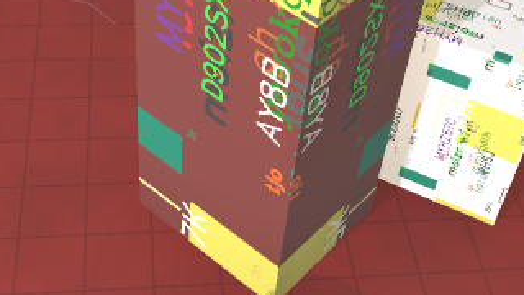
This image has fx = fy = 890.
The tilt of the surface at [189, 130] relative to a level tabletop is 90°.
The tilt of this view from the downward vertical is 43°.
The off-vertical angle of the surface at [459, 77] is 0°.
